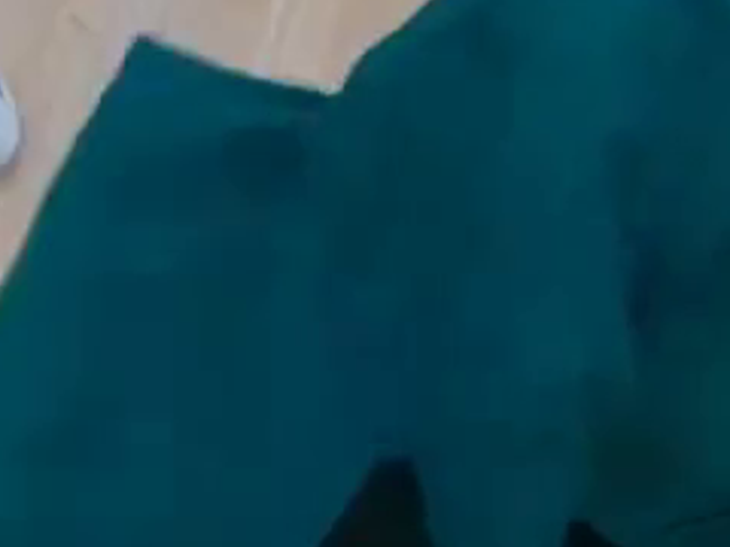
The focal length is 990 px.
[INFO] the spot at pixel 95,50 depth value: 34.3 centimetres
[INFO] the spot at pixel 640,211 vs the spot at pixel 479,451 depth delta: 2.4 centimetres
[INFO] depth of the spot at pixel 387,502: 9.1 centimetres
[INFO] the spot at pixel 518,387 ↔ the spot at pixel 539,126 distance: 3.2 centimetres
[INFO] estimated depth of the spot at pixel 539,126: 11.3 centimetres
[INFO] camera-to-spot at pixel 518,387 distance: 9.8 centimetres
